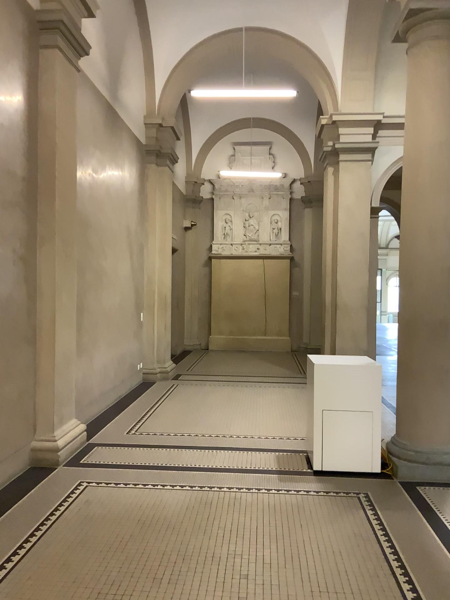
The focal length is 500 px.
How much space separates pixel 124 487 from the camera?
410cm

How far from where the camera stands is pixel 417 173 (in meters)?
4.52

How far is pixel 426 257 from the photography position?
4422 mm

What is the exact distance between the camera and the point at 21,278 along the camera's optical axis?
14.4 feet

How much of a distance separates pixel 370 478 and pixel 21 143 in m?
4.27

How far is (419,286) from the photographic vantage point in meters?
4.51

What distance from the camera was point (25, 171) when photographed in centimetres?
450

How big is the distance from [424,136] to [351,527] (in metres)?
3.37

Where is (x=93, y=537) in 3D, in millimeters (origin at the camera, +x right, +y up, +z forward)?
(-857, -1600, 3283)

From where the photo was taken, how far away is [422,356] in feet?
14.7

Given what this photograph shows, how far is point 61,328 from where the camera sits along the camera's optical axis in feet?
15.8

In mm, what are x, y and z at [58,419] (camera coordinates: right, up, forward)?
(-1600, -1219, 4828)

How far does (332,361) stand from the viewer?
4641 millimetres

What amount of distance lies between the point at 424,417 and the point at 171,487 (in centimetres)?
231

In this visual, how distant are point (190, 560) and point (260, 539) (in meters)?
0.51

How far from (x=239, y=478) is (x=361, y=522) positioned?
1.16 metres

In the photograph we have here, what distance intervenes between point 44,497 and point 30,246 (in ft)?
7.05

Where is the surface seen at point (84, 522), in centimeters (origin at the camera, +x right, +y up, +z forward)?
(-97, -160, 347)
